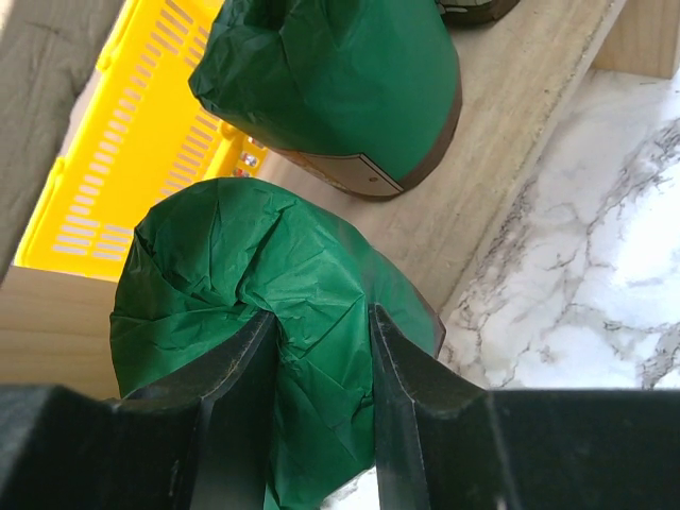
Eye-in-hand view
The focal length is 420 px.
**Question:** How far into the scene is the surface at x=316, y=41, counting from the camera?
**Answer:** 165 millimeters

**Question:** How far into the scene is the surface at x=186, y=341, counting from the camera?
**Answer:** 139 millimeters

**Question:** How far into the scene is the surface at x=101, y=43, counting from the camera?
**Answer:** 73 millimeters

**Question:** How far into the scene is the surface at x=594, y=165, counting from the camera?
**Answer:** 400 millimeters

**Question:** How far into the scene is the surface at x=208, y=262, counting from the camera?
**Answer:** 135 millimeters

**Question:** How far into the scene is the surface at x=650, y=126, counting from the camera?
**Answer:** 380 millimeters

